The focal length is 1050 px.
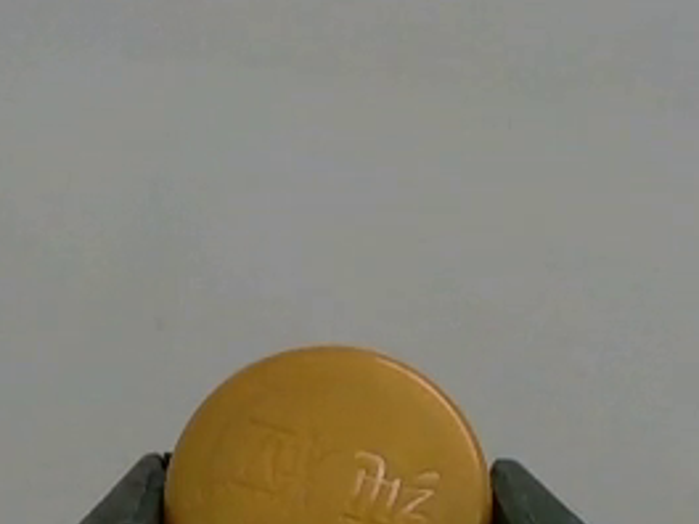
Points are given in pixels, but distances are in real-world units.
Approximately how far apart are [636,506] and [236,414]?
247 mm

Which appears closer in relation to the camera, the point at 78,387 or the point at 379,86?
the point at 379,86

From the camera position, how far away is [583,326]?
13.88 inches

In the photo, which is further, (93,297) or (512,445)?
(93,297)

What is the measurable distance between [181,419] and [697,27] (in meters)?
0.235

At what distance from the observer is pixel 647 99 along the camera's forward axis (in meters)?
0.354

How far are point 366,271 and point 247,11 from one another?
11.4 centimetres

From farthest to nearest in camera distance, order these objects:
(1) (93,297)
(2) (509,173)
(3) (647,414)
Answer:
(1) (93,297), (2) (509,173), (3) (647,414)

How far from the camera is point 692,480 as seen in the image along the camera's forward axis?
0.334 m

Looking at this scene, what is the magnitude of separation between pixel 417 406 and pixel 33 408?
0.336 m

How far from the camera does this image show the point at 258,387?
5.07 inches

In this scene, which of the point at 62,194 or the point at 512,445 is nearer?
the point at 512,445

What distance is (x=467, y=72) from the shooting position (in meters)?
0.378

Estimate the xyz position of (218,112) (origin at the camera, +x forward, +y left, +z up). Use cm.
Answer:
(41.2, 5.1, 5.8)

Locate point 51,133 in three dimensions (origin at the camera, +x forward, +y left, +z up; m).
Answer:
(0.439, 0.124, 0.053)

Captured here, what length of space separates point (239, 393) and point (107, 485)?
305 mm

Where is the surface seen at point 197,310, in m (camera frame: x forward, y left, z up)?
(0.407, 0.059, -0.019)

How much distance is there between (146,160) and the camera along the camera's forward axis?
0.421 meters

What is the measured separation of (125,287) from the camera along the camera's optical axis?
419 millimetres

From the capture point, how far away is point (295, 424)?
4.95 inches

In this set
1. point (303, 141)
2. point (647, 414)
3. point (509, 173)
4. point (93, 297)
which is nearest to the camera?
point (647, 414)

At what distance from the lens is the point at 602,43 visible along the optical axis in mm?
362

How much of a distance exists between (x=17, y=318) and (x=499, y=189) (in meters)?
0.210
